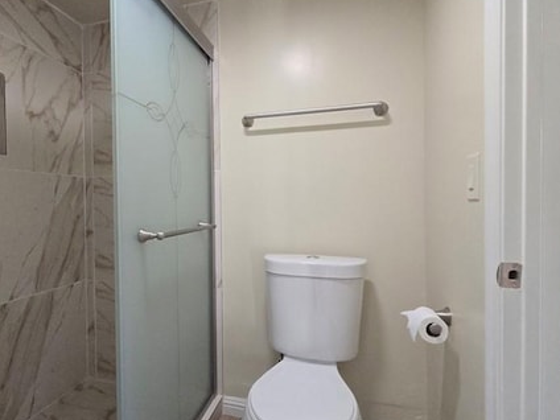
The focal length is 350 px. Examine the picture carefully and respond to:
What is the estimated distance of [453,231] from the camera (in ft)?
3.99

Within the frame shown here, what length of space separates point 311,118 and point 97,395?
1.84m

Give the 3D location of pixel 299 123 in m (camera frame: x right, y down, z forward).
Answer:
(0.07, -0.40, 1.66)

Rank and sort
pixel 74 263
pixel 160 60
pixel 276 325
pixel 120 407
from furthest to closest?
pixel 74 263
pixel 276 325
pixel 160 60
pixel 120 407

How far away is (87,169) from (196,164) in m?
0.82

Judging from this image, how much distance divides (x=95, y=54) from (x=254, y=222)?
1.34 metres

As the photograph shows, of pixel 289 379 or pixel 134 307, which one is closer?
pixel 134 307

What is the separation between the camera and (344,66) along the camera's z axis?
1641 mm

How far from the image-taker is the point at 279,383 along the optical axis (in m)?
1.25

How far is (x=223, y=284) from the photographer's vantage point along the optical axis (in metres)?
1.74

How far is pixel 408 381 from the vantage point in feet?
5.33

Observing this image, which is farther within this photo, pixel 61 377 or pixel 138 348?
pixel 61 377

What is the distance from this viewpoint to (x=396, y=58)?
1609 millimetres

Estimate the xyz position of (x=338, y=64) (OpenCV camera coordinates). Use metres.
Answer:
(0.25, -0.65, 1.64)

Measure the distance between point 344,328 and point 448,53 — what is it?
3.45ft

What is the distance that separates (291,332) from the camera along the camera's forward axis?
1.46 meters

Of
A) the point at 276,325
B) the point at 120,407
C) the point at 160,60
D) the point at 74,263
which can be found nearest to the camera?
the point at 120,407

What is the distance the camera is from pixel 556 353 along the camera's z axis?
85 cm

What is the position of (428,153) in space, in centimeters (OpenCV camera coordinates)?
(58, -23, 154)

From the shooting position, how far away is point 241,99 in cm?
171

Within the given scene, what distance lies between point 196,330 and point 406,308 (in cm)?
92

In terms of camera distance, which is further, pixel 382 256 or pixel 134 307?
pixel 382 256

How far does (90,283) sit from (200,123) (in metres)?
1.15
